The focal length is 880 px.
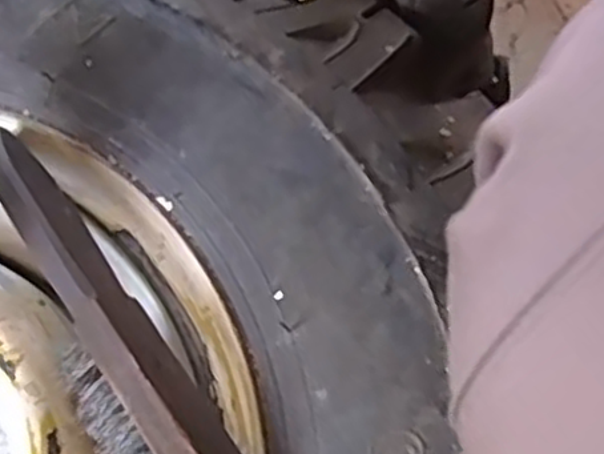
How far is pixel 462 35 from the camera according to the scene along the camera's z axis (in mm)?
537

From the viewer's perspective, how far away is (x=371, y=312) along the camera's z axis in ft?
1.23

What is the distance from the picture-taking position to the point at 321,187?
402 millimetres

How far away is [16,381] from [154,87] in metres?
0.16

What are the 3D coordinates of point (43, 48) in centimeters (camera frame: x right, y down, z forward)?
(-13.4, -9.2, 45.4)

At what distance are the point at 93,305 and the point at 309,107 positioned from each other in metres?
0.14

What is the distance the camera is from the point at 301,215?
0.40 meters

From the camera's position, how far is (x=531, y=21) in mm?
757

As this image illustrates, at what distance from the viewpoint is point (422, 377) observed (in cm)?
35.7

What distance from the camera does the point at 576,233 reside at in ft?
0.40

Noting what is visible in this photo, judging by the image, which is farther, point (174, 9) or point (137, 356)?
point (174, 9)

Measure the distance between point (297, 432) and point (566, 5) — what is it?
0.53m

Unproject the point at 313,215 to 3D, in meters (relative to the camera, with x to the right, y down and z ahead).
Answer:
(0.005, -0.005, 0.395)

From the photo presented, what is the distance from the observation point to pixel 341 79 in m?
0.44

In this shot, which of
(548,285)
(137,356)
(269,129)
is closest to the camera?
(548,285)

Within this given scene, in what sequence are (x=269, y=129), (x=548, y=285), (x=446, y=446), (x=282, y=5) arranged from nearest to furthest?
(x=548, y=285) < (x=446, y=446) < (x=269, y=129) < (x=282, y=5)

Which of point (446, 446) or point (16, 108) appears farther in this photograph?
point (16, 108)

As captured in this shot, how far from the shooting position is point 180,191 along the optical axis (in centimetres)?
42.5

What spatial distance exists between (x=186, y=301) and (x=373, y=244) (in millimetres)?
94

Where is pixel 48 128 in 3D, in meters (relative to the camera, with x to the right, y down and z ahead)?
(-0.132, -0.051, 0.453)

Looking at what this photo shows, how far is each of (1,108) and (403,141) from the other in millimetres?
210

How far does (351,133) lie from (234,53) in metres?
0.07
